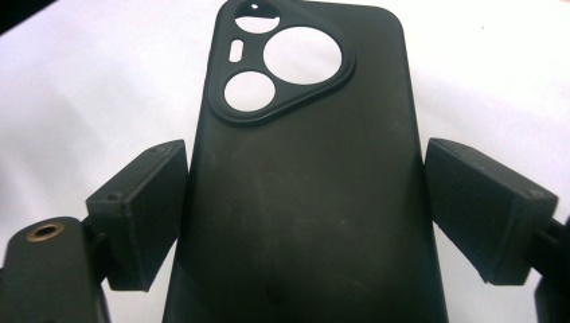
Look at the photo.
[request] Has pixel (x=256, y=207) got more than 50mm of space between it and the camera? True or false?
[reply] True
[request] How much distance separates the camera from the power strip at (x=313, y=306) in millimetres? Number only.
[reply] Not visible
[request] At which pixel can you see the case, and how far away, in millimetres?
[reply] (x=303, y=187), 89mm
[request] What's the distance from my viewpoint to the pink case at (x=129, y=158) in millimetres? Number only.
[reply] Pink case not found
